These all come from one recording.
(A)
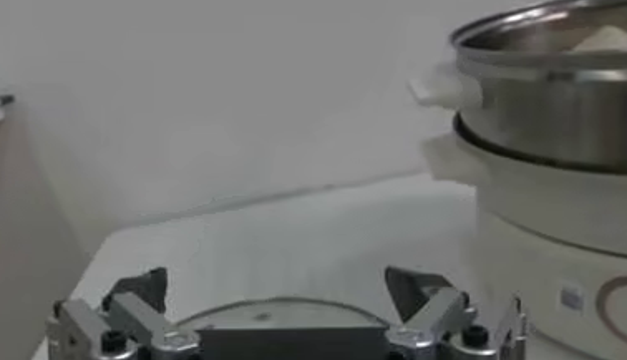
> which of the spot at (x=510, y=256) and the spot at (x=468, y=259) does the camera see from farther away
The spot at (x=468, y=259)
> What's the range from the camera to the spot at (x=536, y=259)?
401mm
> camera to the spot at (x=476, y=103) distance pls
398mm
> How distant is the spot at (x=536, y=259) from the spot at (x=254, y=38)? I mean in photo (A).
442mm
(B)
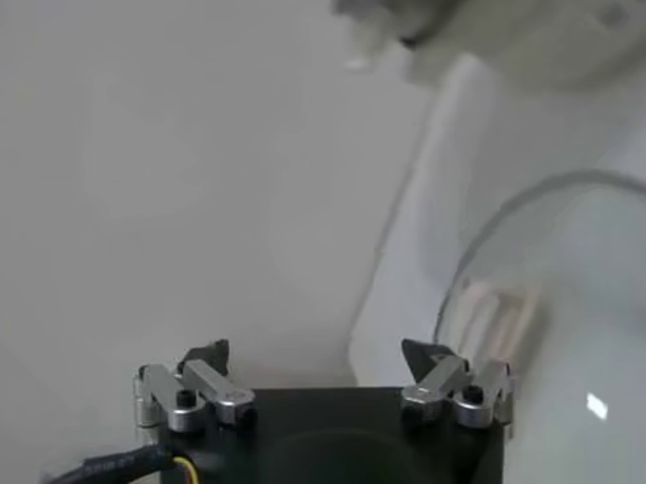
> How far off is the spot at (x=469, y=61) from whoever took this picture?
620mm
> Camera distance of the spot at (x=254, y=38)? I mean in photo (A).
695mm
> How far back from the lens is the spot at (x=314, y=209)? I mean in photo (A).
717mm
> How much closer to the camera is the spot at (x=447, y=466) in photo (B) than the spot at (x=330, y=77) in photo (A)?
589mm
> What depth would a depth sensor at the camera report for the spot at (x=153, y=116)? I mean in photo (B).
635mm
